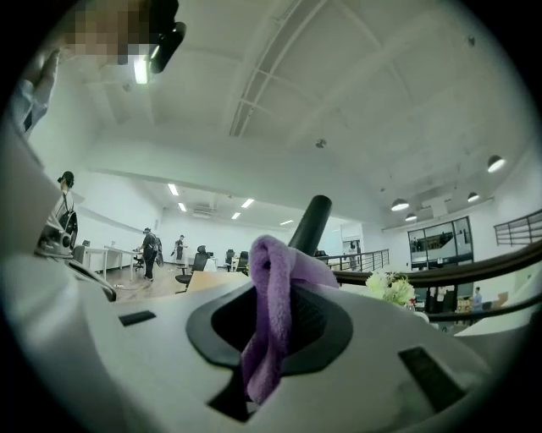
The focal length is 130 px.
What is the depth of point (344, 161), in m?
2.858
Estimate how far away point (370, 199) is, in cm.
403.2
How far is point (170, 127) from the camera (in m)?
1.770
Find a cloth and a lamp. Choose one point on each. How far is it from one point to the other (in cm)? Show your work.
Cloth: at (273, 287), depth ≈ 7.4 cm
Lamp: at (311, 223), depth ≈ 19.5 cm
Offset across the image ≈ 6.8 cm
Depth offset = 19.5 − 7.4 = 12.1 cm
Distance = √(offset across the image² + depth offset²) = √(6.8² + 12.1²) = 13.9 cm
